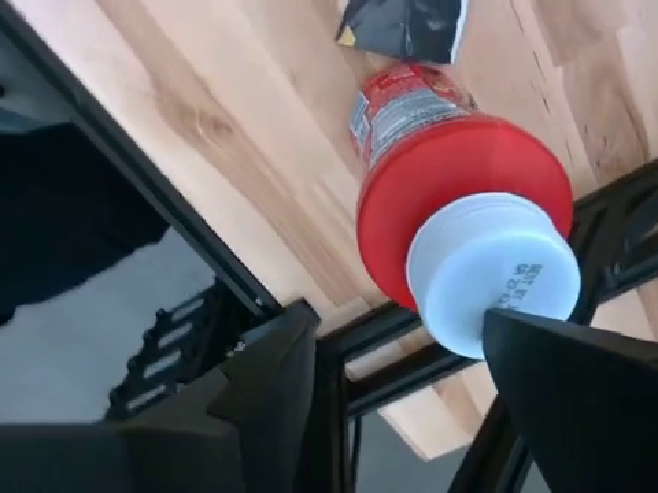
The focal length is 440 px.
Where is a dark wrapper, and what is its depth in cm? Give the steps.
Location: (398, 28)
Endpoints: (337, 32), (461, 32)
Size in pixels = 461 − 337 = 124 px
Real size ≈ 6.5 cm
Depth = focal length × real size / size in pixels = 440 × 6.5 / 124 = 23.1 cm
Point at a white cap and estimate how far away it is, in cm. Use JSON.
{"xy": [470, 218], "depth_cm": 10.4}
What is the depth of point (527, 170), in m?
0.12
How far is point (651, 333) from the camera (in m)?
0.35
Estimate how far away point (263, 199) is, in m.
0.28
